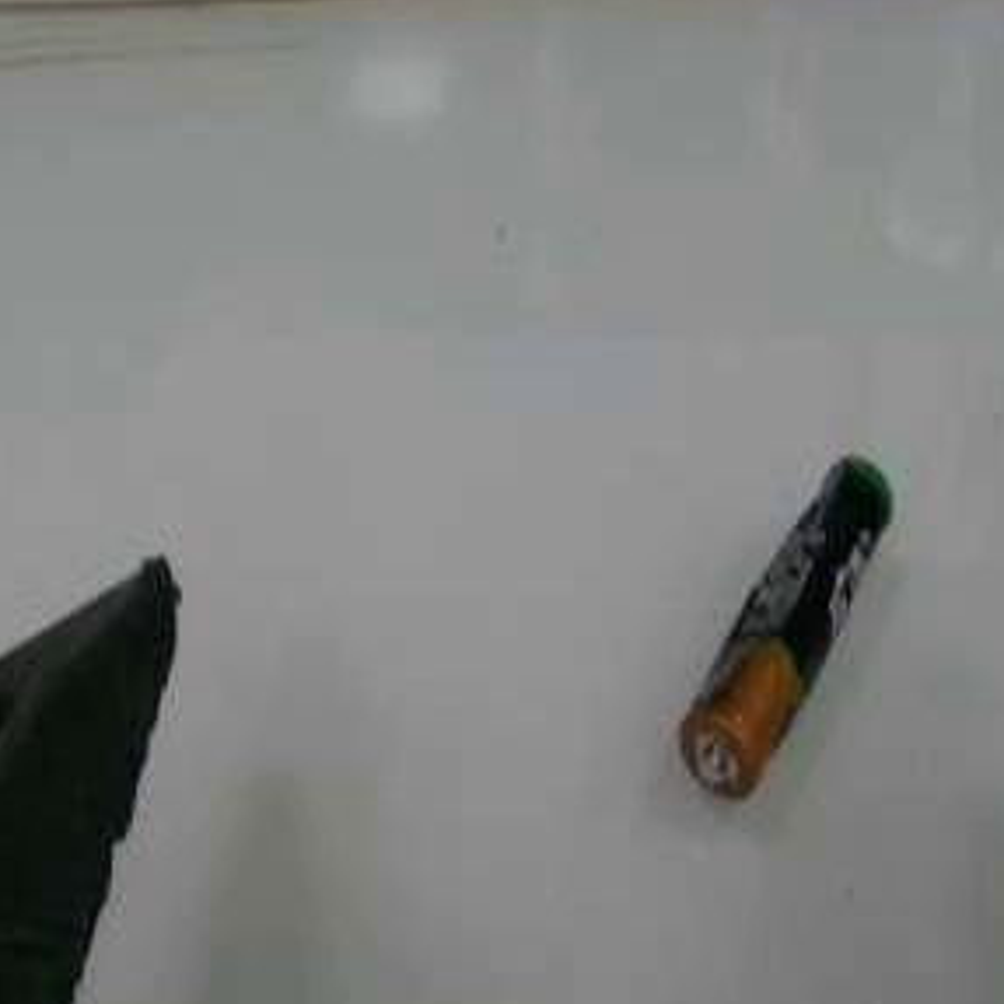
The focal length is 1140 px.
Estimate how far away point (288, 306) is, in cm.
16.6
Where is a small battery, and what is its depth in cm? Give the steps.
Location: (781, 634)
Edges: (704, 784), (873, 466)
Size in pixels = sqrt((873 - 704)^2 + (784 - 466)^2) = 360 px
Physical size: about 4.2 cm
Distance = focal length * physical size / size in pixels = 1140 * 4.2 / 360 = 13.3 cm
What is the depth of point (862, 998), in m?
0.104
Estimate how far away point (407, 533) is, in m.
0.139
